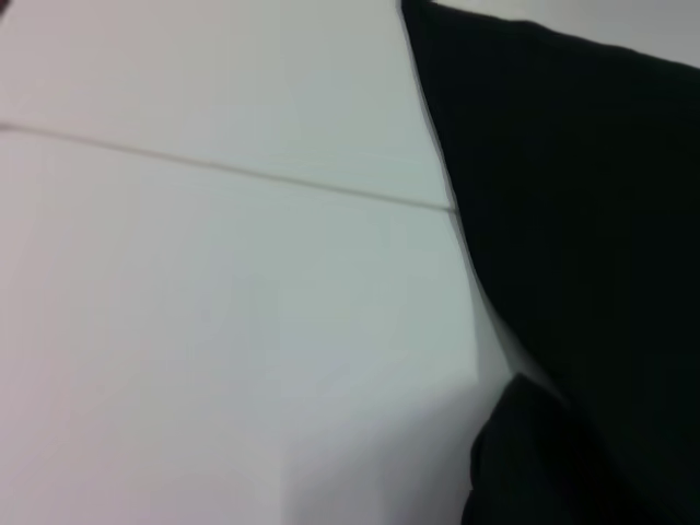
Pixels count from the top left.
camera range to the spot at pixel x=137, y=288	26 centimeters
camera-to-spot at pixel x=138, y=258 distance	28 centimeters
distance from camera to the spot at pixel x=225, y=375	25 centimeters
